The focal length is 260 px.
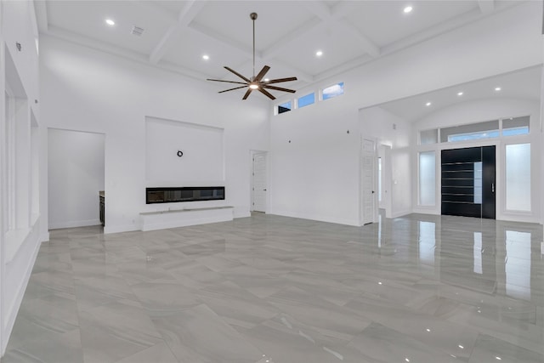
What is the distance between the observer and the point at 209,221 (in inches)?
306

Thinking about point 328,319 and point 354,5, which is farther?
point 354,5

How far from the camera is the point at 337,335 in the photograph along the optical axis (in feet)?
6.82

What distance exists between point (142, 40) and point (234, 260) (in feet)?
18.6

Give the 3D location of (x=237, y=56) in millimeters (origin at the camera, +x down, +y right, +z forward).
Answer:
(-3285, -905, 6789)

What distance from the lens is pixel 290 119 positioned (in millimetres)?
9203

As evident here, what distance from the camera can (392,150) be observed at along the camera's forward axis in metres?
8.84

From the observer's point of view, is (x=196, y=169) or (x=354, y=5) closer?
(x=354, y=5)

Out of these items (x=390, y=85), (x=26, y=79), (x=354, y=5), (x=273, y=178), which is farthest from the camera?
(x=273, y=178)

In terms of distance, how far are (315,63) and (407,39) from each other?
2.31 m

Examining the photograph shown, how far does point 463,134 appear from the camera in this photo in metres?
8.88

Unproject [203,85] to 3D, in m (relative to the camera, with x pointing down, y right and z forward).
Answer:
(-3.00, -2.14, 8.08)

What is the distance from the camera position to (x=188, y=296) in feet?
9.22

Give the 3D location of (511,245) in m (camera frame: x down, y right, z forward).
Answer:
(1.22, 4.57, 4.93)

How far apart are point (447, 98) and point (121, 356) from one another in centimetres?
979

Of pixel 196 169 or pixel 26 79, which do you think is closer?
pixel 26 79

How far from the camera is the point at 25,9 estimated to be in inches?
133

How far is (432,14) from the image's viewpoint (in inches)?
205

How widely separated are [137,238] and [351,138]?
19.8 feet

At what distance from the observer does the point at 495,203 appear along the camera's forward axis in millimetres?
8164

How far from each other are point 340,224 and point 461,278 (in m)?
4.16

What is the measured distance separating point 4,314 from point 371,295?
3294mm

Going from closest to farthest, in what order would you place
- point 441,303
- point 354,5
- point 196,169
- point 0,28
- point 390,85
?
point 0,28 → point 441,303 → point 354,5 → point 390,85 → point 196,169
